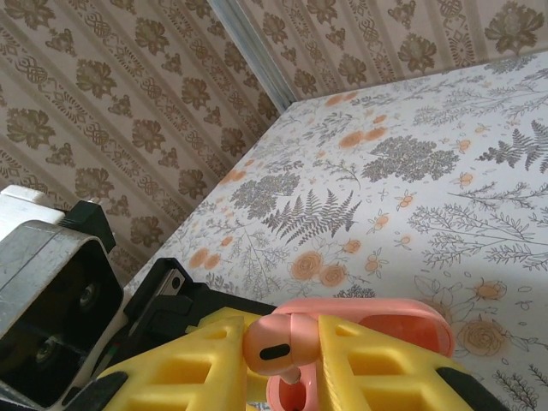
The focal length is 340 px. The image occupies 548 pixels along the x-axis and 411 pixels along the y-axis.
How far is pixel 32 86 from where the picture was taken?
0.56 metres

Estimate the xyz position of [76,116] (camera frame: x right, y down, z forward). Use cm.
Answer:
(-36.1, -16.1, 59.8)

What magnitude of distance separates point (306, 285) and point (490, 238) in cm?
18.1

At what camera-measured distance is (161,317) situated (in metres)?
0.14

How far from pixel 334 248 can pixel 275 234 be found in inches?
4.26

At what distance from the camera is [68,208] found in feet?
1.99

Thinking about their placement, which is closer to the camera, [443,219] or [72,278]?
[72,278]

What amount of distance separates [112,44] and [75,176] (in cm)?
25.8

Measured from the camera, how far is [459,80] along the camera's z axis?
47.8 cm

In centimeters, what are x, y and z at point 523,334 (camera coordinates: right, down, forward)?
(16.7, 8.7, 22.4)

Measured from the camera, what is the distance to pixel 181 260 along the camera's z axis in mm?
559

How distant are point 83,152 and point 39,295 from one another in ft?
2.02

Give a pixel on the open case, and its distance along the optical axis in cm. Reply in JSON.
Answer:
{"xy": [377, 318], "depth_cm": 10.8}

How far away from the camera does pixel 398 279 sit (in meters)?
0.31

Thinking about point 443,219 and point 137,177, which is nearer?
point 443,219

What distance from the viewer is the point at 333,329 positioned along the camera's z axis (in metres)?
0.08

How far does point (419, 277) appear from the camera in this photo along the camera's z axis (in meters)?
0.29

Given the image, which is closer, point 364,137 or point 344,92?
point 364,137
